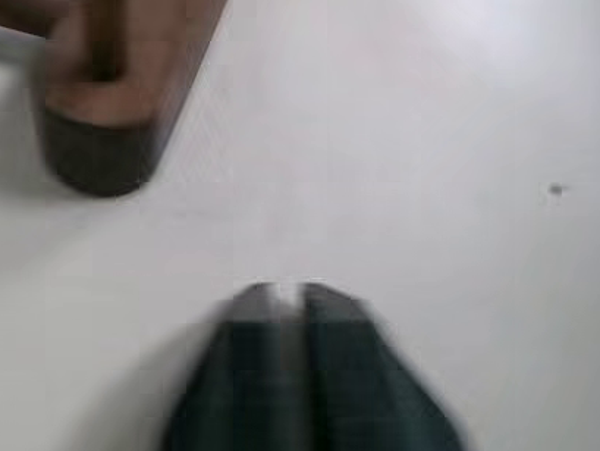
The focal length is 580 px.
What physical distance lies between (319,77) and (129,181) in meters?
0.06

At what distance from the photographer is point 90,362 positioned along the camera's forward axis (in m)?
0.09

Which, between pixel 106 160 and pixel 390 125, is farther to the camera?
pixel 390 125

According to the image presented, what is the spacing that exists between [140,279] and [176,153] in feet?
0.10

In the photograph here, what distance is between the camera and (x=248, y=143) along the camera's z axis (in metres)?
0.13

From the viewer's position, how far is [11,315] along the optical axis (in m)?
0.09

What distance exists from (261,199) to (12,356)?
5.6 centimetres

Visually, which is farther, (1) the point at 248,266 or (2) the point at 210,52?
(2) the point at 210,52

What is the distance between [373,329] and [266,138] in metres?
0.06

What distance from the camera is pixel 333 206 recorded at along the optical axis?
12.3cm

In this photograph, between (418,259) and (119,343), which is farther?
(418,259)

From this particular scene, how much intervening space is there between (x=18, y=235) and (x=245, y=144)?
0.05 meters

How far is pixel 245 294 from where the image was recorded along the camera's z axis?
104mm

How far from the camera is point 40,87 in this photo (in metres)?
0.09

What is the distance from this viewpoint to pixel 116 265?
0.334ft

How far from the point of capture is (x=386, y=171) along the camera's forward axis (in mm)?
133

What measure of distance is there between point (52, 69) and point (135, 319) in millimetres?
45

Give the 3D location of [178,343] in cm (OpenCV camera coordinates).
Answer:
(-2.1, 2.0, 9.6)

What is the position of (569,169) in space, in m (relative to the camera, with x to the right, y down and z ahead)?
(0.065, -0.013, 0.150)

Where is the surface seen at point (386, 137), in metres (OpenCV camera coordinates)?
(0.020, -0.020, 0.139)

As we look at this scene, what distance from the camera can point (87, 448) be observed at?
0.272ft
